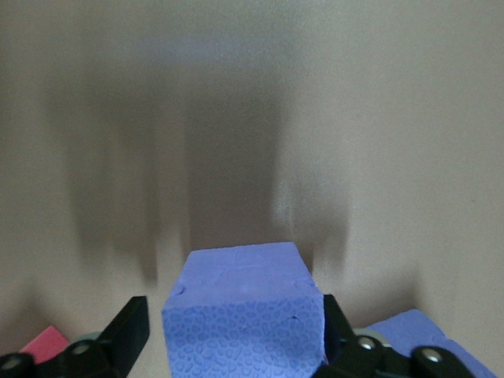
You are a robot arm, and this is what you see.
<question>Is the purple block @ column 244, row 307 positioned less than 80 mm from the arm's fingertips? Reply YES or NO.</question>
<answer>YES</answer>
